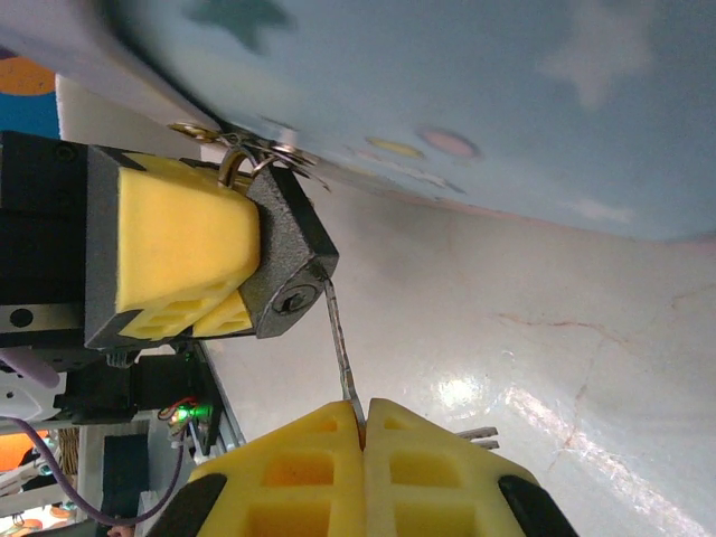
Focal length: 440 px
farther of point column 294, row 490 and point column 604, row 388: point column 604, row 388
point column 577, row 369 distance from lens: 12.6 centimeters
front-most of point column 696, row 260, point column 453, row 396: point column 696, row 260
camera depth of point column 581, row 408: 12.5 centimeters
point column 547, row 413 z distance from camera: 13.4 centimeters
